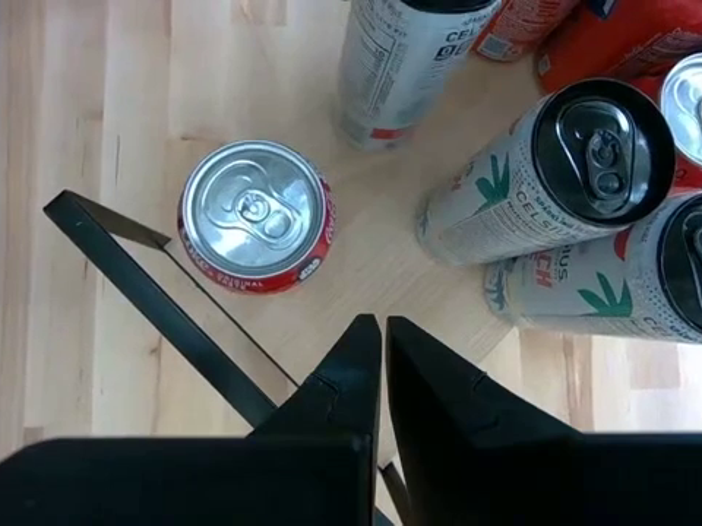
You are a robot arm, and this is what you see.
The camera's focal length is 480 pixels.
I'd like the distance from the camera to point (x=259, y=357). I need it in inches. Roughly is fine. Digits only.
Answer:
12
please estimate depth for point (x=27, y=186)
I need it in inches. Roughly is fine. Digits only.
Answer:
13
Give me the depth of point (x=511, y=260). I need it in inches. Roughly is fine. Digits only.
Answer:
11
What distance separates point (x=328, y=257) from the camera in inches? Roughly is fine. Digits only.
Answer:
12
How far from the camera would you say point (x=496, y=376) is in inches? Roughly is fine. Digits only.
Answer:
14
